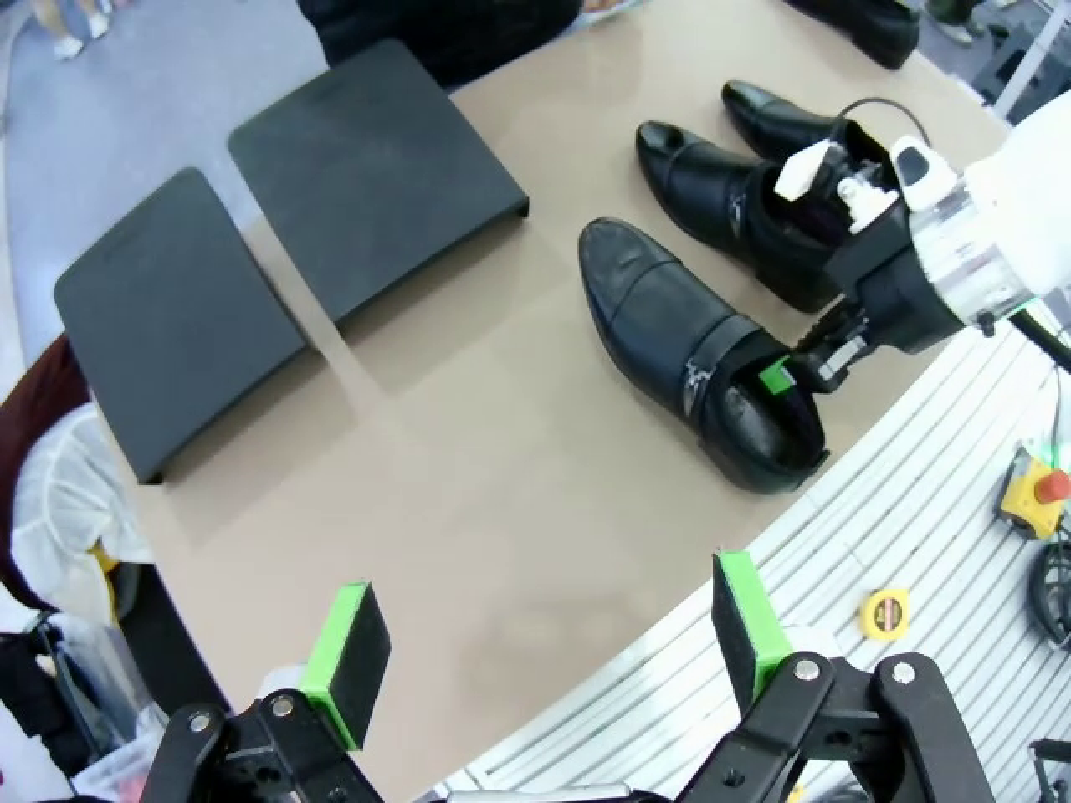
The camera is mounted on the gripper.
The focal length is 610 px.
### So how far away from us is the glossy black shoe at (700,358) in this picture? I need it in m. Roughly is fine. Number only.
0.44

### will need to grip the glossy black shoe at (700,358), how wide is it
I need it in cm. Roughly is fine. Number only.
10

